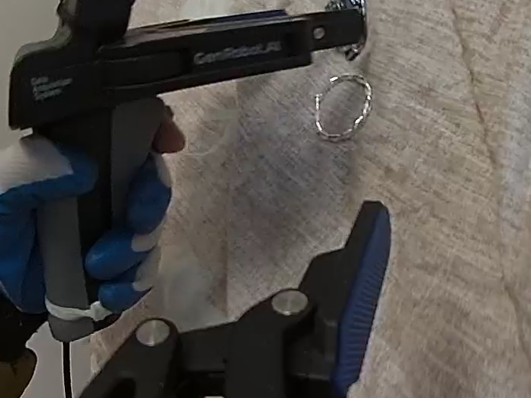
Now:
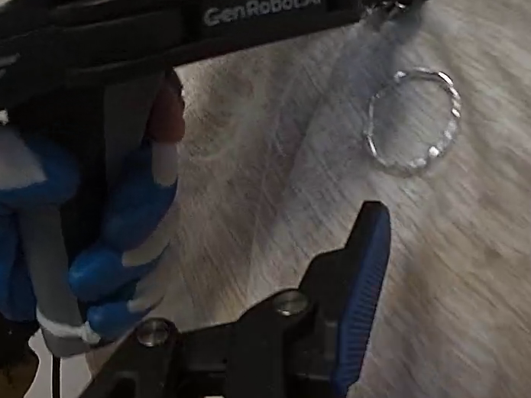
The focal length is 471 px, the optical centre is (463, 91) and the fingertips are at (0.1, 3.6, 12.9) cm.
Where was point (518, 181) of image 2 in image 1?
[402, 125]
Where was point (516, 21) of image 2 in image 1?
[401, 33]
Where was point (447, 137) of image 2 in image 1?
[364, 113]
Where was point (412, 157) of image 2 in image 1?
[344, 129]
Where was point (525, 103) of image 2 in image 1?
[407, 80]
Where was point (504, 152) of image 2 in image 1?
[395, 109]
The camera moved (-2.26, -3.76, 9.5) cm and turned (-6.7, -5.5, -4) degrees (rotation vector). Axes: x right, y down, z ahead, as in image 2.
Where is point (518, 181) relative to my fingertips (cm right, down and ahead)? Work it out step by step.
Match in image 1: (402, 125)
Lens distortion: small
With the camera's turn undone = (402, 125) rotated by (6.7, 5.5, 4) degrees = (447, 67)
Shift in y = 67 - 181 = -114 px
Pixels from centre = 67 - 91 = -24 px
Depth = (focal length * move down - pixels from centre * move ahead) / shift = (471 * (-3.76) - (-24) * 9.5) / (-114) = (-1770.96 - (-228)) / (-114) = -1542.96 / (-114) = 13.5 cm
Right of the camera = (x - centre x) * depth / focal length = (518 - 463) * 13.5 / 471 = 1.6 cm
Down from the camera = (y - centre y) * depth / focal length = (181 - 91) * 13.5 / 471 = 2.6 cm
From the fingertips = (right, down, depth) - fingertips = (1.6, 2.6, 13.5) - (0.1, 3.6, 12.9) = (1.5, -1.0, 0.6) cm
Would the fingertips close on that exact spot? maybe
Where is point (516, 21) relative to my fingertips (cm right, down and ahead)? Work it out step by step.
Match in image 1: (401, 33)
Lens distortion: small
With the camera's turn undone = (401, 33) rotated by (6.7, 5.5, 4) degrees = (452, -26)
Shift in x = 452 - 516 = -64 px
Pixels from centre = 452 - 463 = -11 px
Depth = (focal length * move right - pixels from centre * move ahead) / shift = (471 * (-2.26) - (-11) * 9.5) / (-64) = (-1064.46 - (-104.5)) / (-64) = -959.96 / (-64) = 15.0 cm
Right of the camera = (x - centre x) * depth / focal length = (516 - 463) * 15.0 / 471 = 1.7 cm
Down from the camera = (y - centre y) * depth / focal length = (21 - 91) * 15.0 / 471 = -2.2 cm
From the fingertips = (right, down, depth) - fingertips = (1.7, -2.2, 15.0) - (0.1, 3.6, 12.9) = (1.6, -5.8, 2.1) cm
Would the fingertips close on that exact spot? no
